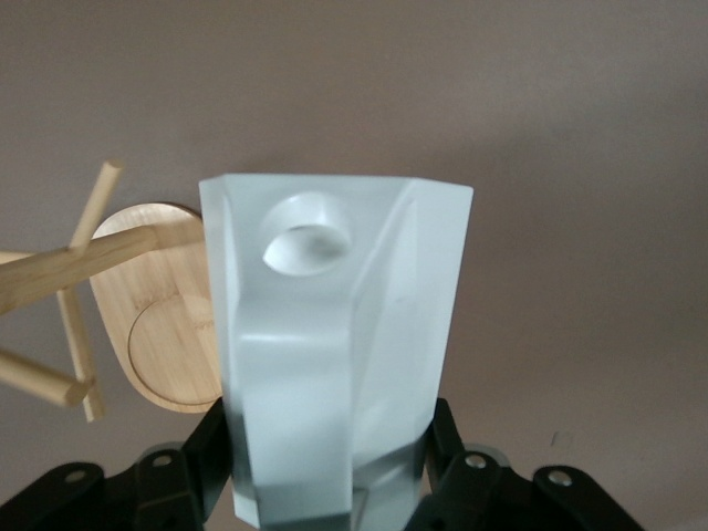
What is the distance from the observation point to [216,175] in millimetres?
407

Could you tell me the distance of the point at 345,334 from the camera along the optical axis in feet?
0.267

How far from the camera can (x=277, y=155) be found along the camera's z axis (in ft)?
1.335

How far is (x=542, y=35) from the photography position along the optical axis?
1.319 feet

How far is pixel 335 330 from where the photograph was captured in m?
0.081

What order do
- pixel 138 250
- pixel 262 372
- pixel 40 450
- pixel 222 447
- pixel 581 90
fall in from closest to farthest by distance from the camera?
pixel 262 372 < pixel 222 447 < pixel 138 250 < pixel 581 90 < pixel 40 450

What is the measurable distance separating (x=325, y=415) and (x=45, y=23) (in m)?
0.455

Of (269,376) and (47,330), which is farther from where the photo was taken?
(47,330)

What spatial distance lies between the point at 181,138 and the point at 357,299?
14.63 inches

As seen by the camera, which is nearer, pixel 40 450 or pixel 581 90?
pixel 581 90

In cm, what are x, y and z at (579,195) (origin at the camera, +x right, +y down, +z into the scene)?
(22.7, -7.7, 43.7)

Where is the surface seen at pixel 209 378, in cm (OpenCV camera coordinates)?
(-15.2, 11.2, 43.9)

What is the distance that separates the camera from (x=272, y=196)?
0.334ft

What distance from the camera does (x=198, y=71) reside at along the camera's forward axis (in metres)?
0.386

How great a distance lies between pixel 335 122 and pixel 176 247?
0.631ft

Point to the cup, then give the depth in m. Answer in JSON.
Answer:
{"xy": [343, 331], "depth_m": 0.081}

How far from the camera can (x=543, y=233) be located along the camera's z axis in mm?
443

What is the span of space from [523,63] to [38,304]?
1.734ft
